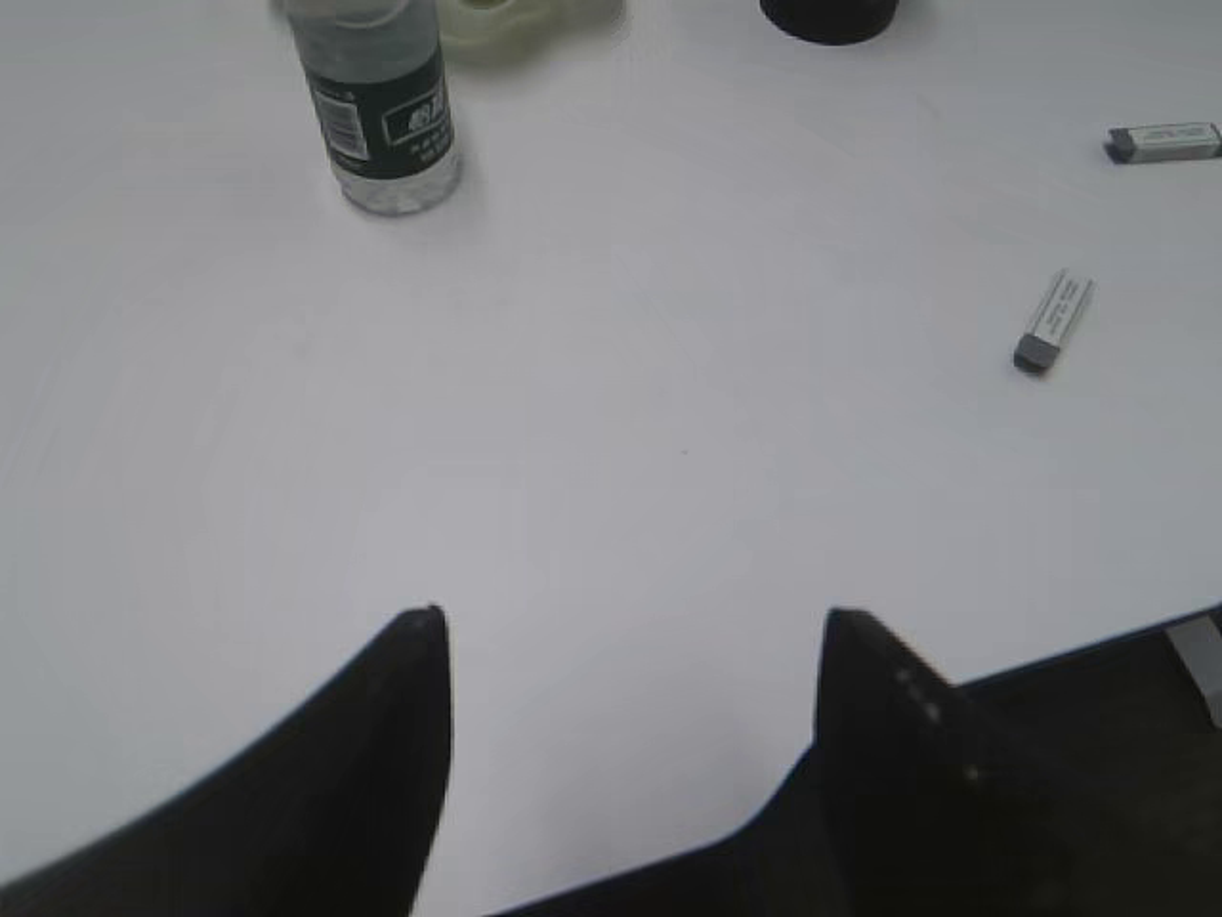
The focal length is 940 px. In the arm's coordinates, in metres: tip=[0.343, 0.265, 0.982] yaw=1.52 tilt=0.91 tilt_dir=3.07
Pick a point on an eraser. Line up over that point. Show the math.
Eraser: at (1072, 291)
Going straight down, the gripper lands at: (597, 868)
Error right in the picture ≈ 0.203 m
Error up in the picture ≈ 0.234 m
Picture right, in the arm's axes = (cos(yaw), sin(yaw)) = (cos(1.52), sin(1.52)) = (0.051, 0.999)
Picture up, in the arm's axes = (-sin(yaw), cos(yaw)) = (-0.999, 0.051)
Move = error right × picture right + error up × picture up = 0.203 × (0.051, 0.999) + 0.234 × (-0.999, 0.051) = (-0.223, 0.215) m
Goal = tip + move = (0.343, 0.265) + (-0.223, 0.215) = (0.120, 0.480) m
Length of the move = √((-0.223)² + 0.215²) = 0.310 m
Already lined up (within 0.02 m)? 0.310 ≥ 0.02, so no
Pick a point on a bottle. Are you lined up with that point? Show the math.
Bottle: at (371, 52)
Going straight down, the gripper lands at: (597, 868)
Error right in the picture ≈ -0.095 m
Error up in the picture ≈ 0.277 m
Picture right, in the arm's axes = (cos(yaw), sin(yaw)) = (cos(1.52), sin(1.52)) = (0.051, 0.999)
Picture up, in the arm's axes = (-sin(yaw), cos(yaw)) = (-0.999, 0.051)
Move = error right × picture right + error up × picture up = -0.095 × (0.051, 0.999) + 0.277 × (-0.999, 0.051) = (-0.282, -0.081) m
Goal = tip + move = (0.343, 0.265) + (-0.282, -0.081) = (0.061, 0.184) m
Length of the move = √((-0.282)² + (-0.081)²) = 0.293 m
Lined up (within 0.02 m)? 0.293 ≥ 0.02, so no
